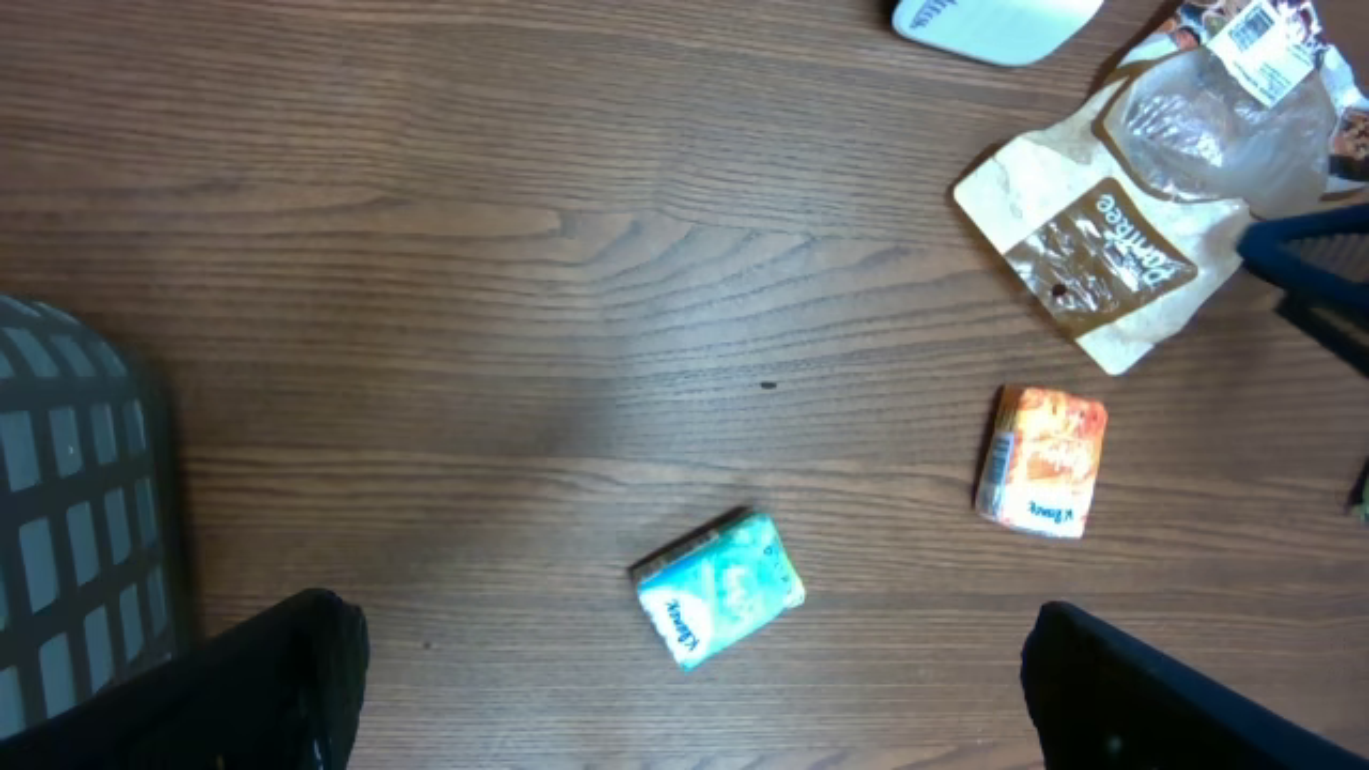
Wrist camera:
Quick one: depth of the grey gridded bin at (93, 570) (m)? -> 0.232 m
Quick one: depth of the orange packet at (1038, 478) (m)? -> 0.368 m
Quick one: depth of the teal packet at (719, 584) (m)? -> 0.341 m
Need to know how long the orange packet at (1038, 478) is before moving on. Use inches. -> 3.0 in
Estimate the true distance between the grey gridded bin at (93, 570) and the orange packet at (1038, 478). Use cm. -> 41.1 cm
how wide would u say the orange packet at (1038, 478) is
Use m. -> 0.055 m
